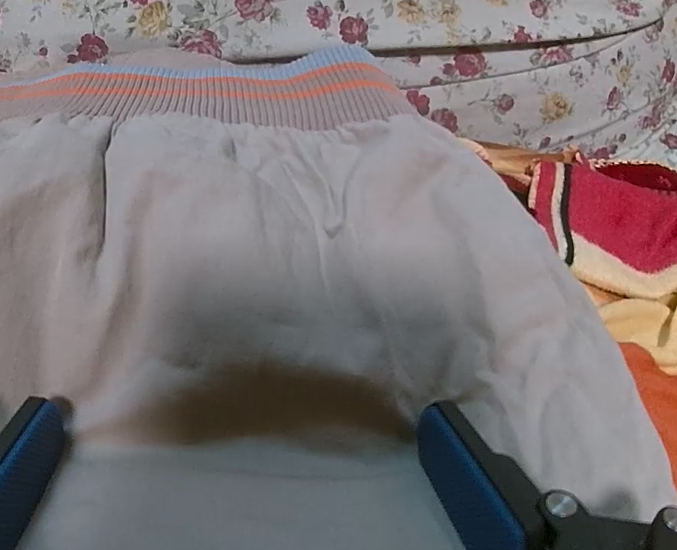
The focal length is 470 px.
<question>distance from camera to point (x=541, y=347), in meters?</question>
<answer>0.123 m.</answer>
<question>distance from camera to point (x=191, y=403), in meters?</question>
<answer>0.105 m.</answer>
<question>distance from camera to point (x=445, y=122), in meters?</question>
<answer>0.315 m.</answer>
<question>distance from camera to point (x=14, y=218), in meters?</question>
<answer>0.103 m.</answer>
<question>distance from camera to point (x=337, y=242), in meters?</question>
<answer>0.141 m.</answer>
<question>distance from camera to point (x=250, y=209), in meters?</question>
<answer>0.134 m.</answer>
